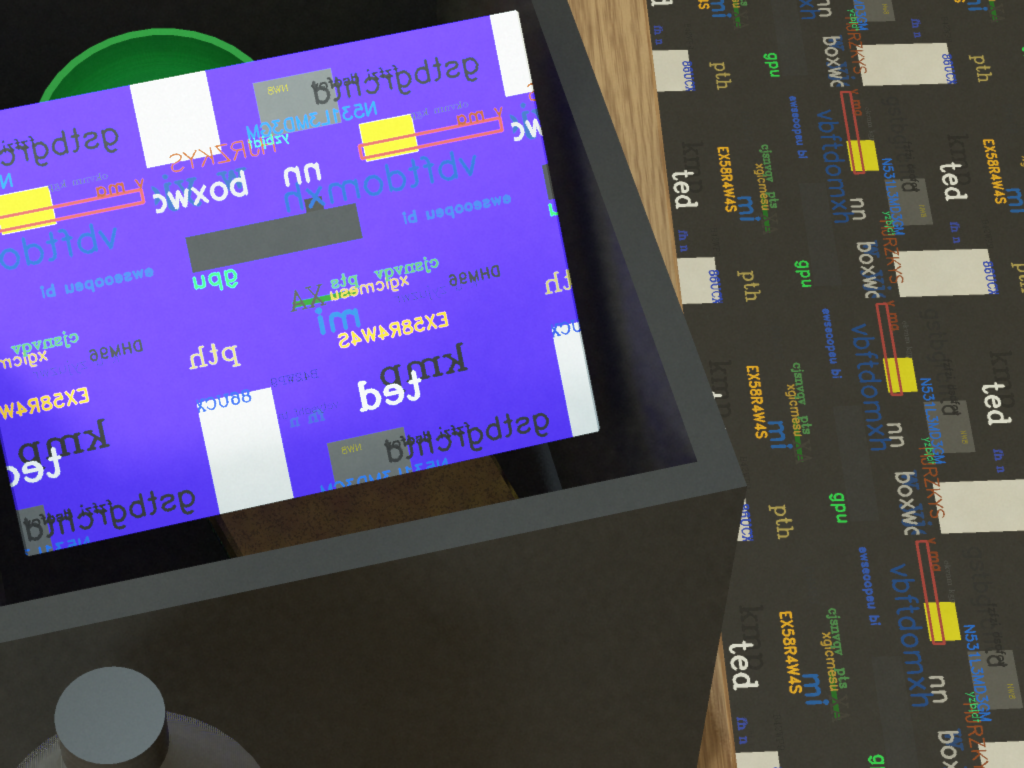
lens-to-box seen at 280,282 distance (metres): 0.974
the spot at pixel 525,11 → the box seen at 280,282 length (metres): 0.158
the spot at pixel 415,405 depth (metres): 0.985
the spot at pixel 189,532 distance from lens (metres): 1.159
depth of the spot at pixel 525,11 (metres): 1.056
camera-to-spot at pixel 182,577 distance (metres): 0.894
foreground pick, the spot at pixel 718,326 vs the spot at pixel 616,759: spot at pixel 616,759
